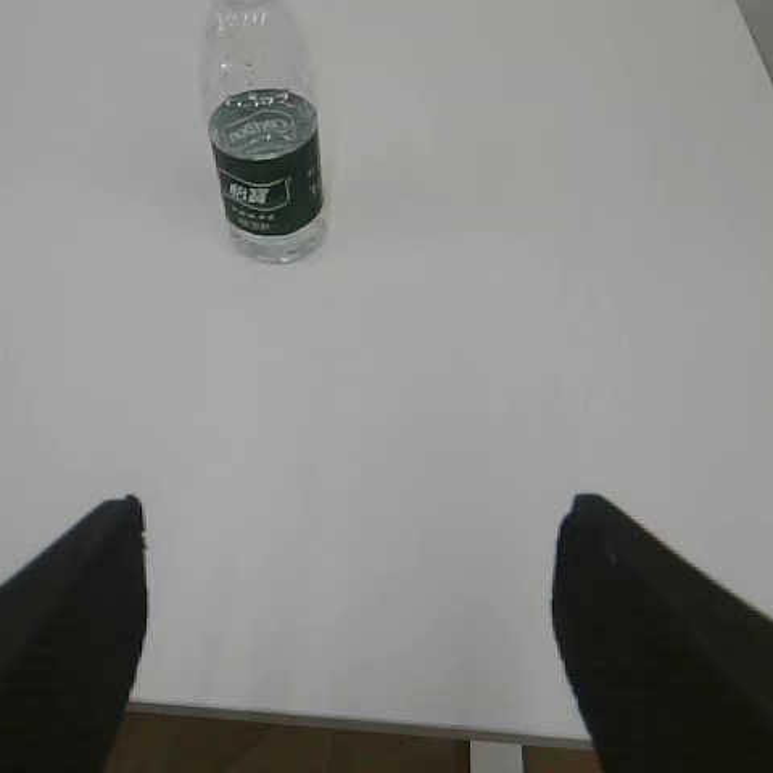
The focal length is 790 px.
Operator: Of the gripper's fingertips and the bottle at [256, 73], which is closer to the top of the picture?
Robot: the bottle at [256, 73]
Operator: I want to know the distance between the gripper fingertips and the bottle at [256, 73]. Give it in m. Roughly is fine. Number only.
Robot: 0.31
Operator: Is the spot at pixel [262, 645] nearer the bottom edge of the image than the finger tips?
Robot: yes
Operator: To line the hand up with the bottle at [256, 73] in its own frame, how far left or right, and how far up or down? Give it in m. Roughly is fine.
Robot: left 0.04; up 0.04
